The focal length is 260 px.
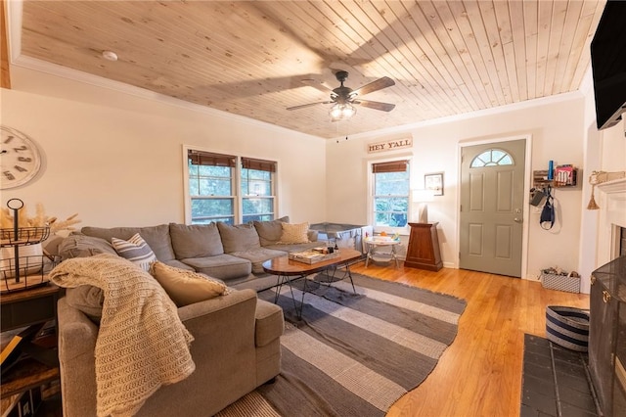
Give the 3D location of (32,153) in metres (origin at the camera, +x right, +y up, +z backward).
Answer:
(-2.70, 0.53, -2.54)

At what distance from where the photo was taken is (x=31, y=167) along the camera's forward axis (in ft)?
8.30

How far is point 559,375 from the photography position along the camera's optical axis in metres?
1.80

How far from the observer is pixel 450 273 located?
410 cm

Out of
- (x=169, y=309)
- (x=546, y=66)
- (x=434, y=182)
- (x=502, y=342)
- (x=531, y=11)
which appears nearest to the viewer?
(x=169, y=309)

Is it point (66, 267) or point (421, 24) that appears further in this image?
point (421, 24)

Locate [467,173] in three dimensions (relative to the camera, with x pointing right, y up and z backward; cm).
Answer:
(245, 55, -419)

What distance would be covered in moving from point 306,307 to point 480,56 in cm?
303

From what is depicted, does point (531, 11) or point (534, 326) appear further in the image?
point (534, 326)

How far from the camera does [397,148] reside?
488 cm

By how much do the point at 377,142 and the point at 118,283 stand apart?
4.81 meters

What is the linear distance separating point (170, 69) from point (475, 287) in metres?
4.45

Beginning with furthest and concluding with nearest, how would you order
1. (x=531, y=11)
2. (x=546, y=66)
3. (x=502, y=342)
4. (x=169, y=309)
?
(x=546, y=66) > (x=502, y=342) > (x=531, y=11) > (x=169, y=309)

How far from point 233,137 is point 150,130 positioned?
1187 mm

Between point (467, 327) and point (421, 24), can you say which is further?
point (467, 327)

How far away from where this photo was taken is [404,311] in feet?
9.11

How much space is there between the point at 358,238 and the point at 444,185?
176 cm

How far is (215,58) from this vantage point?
2.47 metres

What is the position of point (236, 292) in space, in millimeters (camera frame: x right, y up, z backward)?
(-468, -510, -1604)

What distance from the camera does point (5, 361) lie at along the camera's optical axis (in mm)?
1299

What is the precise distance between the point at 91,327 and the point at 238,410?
37.0 inches

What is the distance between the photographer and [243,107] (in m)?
3.79

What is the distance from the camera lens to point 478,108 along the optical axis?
12.8ft
